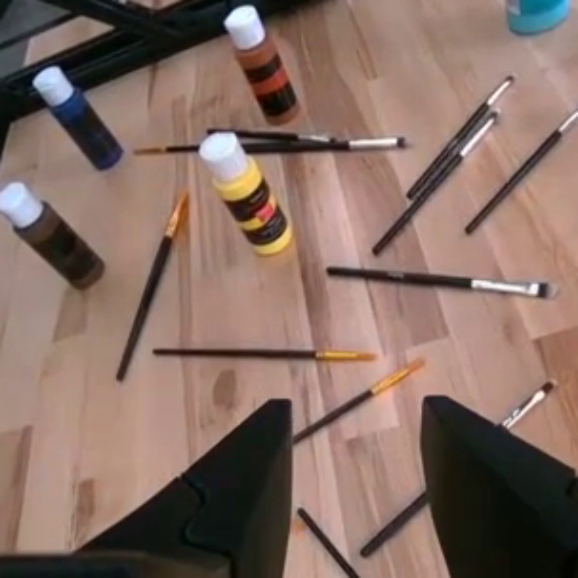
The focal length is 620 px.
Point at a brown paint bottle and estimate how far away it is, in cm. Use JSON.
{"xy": [254, 46], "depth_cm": 49.6}
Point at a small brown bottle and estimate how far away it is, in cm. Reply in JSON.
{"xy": [39, 224], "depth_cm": 45.9}
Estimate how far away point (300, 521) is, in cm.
35.1
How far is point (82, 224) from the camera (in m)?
0.57
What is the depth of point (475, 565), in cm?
8.2
